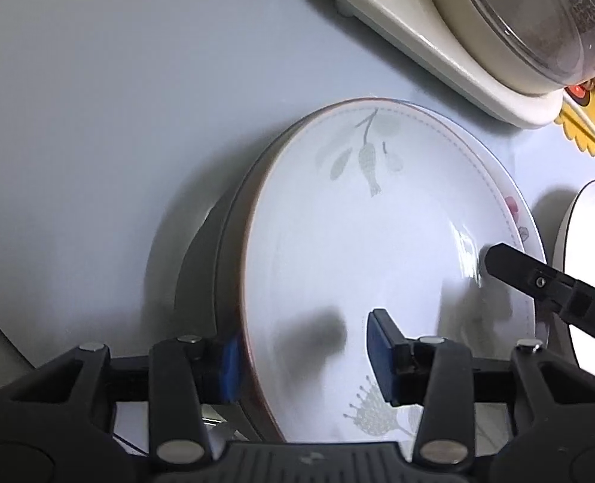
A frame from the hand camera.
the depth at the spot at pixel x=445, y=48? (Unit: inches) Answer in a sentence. The distance between the lens and the spot at pixel x=445, y=48 is 9.6 inches.
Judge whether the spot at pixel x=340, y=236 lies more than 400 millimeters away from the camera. no
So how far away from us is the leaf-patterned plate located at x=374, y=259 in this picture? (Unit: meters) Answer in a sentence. The leaf-patterned plate located at x=374, y=259 lies at roughly 0.201 meters from the camera.
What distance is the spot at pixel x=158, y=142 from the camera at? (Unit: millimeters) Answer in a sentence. Measured from the camera, the spot at pixel x=158, y=142 is 206 millimeters away.
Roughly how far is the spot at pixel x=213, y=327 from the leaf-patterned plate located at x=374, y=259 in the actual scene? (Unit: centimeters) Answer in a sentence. The distance of the spot at pixel x=213, y=327 from the leaf-patterned plate located at x=374, y=259 is about 7.9 centimeters.
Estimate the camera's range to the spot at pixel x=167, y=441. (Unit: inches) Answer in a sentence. From the lens, the spot at pixel x=167, y=441 is about 2.6 inches away.
